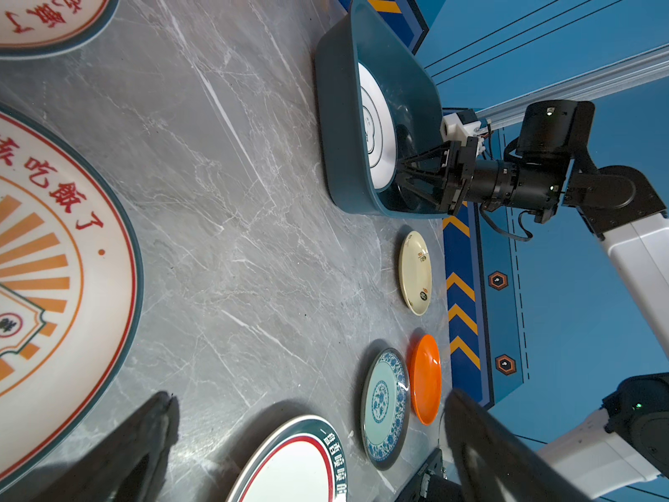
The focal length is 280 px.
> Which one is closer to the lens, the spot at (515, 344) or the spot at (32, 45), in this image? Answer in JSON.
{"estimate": "spot at (32, 45)"}
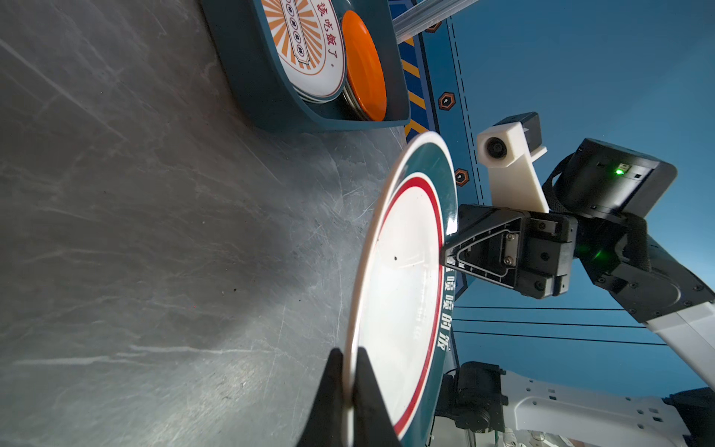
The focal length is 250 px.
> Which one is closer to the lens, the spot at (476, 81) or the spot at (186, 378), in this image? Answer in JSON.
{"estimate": "spot at (186, 378)"}
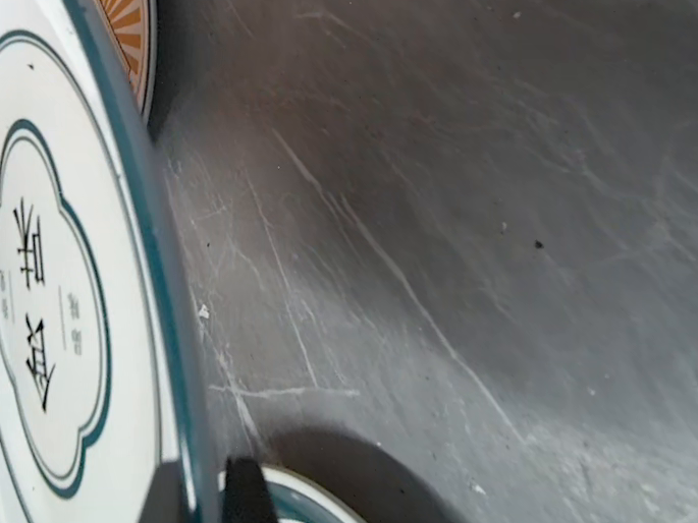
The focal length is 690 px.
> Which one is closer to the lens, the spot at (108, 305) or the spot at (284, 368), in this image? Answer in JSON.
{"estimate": "spot at (108, 305)"}
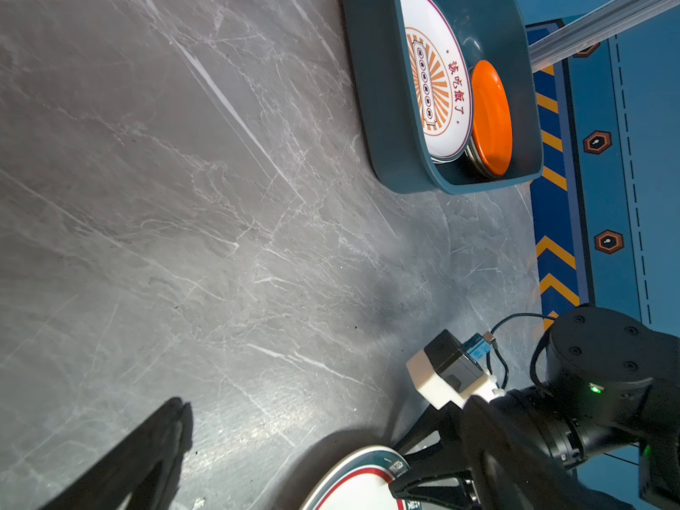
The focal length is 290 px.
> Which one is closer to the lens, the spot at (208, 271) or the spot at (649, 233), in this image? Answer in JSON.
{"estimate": "spot at (208, 271)"}
